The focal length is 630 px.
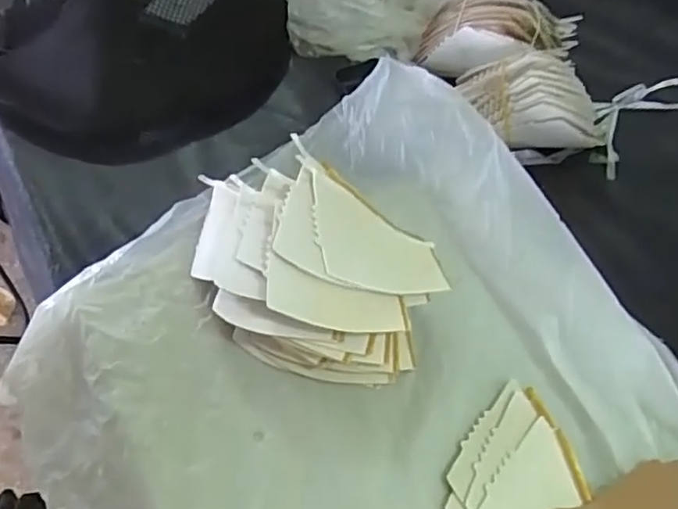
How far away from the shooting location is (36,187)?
45.3cm

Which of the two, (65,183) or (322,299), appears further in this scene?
(65,183)

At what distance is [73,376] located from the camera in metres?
0.359

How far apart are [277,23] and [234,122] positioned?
0.378 feet

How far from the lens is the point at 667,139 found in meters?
0.550

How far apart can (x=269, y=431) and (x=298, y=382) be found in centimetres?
3.4

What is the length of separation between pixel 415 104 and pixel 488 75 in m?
0.085

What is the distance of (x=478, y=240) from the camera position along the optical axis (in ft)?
1.370

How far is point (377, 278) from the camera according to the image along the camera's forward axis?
13.80 inches

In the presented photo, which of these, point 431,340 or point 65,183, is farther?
point 65,183

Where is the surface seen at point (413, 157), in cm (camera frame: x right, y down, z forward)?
(5.3, -7.0, 45.6)

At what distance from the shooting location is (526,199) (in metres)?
0.417

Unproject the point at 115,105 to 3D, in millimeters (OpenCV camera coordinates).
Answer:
(-181, -120, 499)

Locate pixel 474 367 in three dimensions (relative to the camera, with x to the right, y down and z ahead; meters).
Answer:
(0.080, 0.067, 0.377)

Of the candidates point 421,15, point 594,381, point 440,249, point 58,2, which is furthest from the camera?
point 421,15

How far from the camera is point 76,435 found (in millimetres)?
345

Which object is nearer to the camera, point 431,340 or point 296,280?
point 296,280

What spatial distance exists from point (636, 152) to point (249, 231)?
1.148 feet

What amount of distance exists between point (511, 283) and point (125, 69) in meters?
0.342

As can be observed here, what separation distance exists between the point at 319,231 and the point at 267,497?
146mm

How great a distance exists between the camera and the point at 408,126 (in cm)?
45.7

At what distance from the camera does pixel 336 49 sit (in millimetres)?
568

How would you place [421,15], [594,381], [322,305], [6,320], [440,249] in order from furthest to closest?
[6,320] → [421,15] → [440,249] → [594,381] → [322,305]
